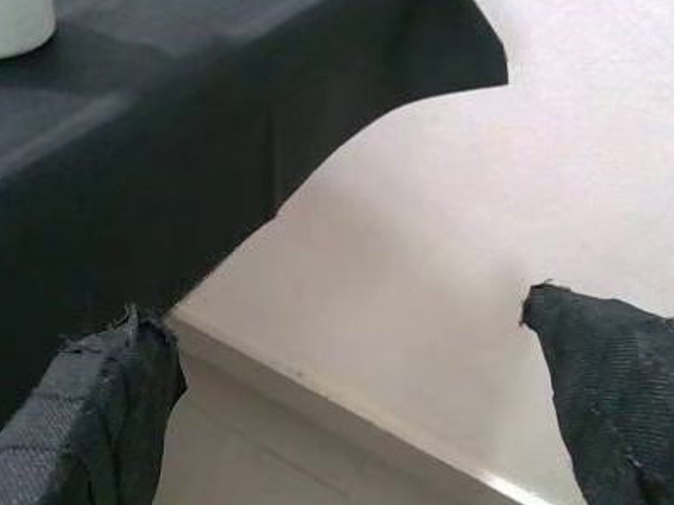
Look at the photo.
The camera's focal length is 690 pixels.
How far away does the black cloth near (161, 100) sit from the point where this was shot?
=> Roughly 10.5 inches.
Camera distance of pixel (281, 59)?
=> Roughly 12.8 inches.
If you stretched a string from the black cloth near (161, 100) straight to pixel (134, 95), how long would it be?
=> Roughly 0.4 inches.
Where along the depth axis is pixel (152, 483), counting from the camera?
=> Roughly 3.6 inches.
nearer the camera? pixel (17, 112) or pixel (570, 401)
=> Pixel (570, 401).
what is the distance from camera to pixel (663, 149) minus the distance to pixel (134, 95)
=> Roughly 11.8 inches.
